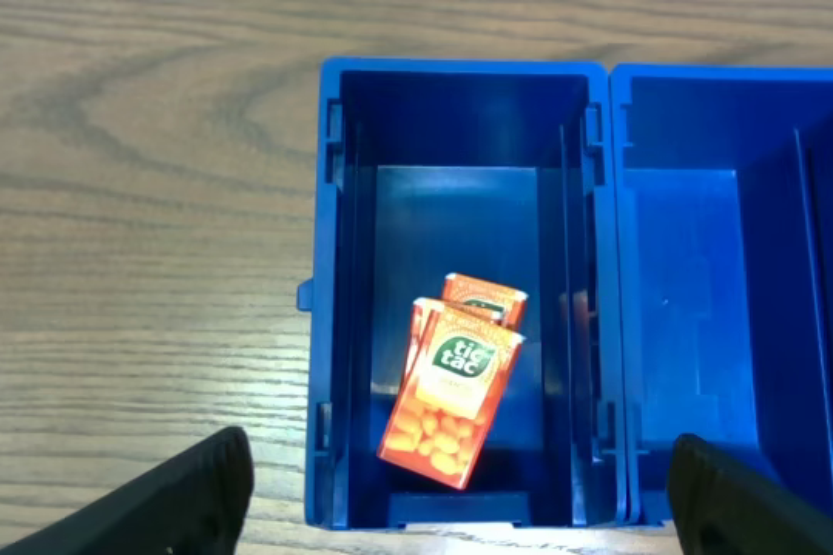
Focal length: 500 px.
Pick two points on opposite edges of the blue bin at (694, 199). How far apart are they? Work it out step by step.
True size ~ 14.9 cm
Opposite edges: (626, 67), (626, 523)
Size in the image = 523 - 67 = 456 px
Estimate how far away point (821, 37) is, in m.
0.267
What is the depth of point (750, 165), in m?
0.239
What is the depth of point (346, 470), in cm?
17.6
